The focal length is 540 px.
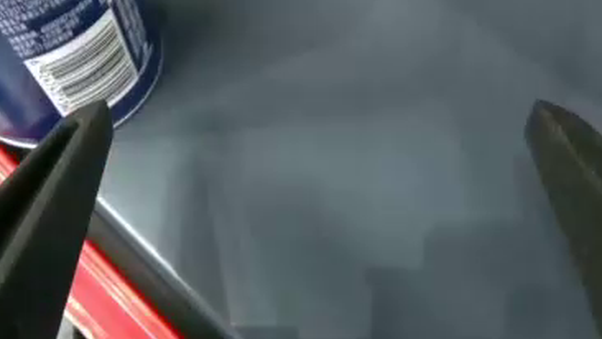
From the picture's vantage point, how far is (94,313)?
170 millimetres

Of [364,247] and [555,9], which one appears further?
[555,9]

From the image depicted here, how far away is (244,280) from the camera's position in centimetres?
15.5

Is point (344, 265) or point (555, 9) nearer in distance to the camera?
point (344, 265)

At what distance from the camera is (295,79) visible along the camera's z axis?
0.183 meters

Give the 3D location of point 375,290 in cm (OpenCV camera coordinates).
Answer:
(2.1, 3.5, 15.9)

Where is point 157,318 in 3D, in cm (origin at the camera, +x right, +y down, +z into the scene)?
(-4.1, 4.1, 15.1)

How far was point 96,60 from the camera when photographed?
0.138 metres

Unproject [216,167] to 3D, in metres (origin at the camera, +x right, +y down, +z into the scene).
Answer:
(-0.027, -0.001, 0.168)

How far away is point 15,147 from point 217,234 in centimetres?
7.5

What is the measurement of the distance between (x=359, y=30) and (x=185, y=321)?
11.5cm

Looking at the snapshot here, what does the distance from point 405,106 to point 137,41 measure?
90mm

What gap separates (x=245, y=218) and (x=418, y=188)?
0.181 feet

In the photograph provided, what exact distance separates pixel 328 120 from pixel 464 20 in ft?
0.224

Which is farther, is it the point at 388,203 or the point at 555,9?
the point at 555,9

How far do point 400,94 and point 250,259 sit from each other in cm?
7.6

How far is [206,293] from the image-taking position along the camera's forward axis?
15.2cm

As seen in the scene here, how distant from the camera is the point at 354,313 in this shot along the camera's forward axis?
156mm

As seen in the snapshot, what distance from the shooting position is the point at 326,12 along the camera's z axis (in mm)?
196

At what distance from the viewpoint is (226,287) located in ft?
0.505

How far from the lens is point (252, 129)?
0.572ft
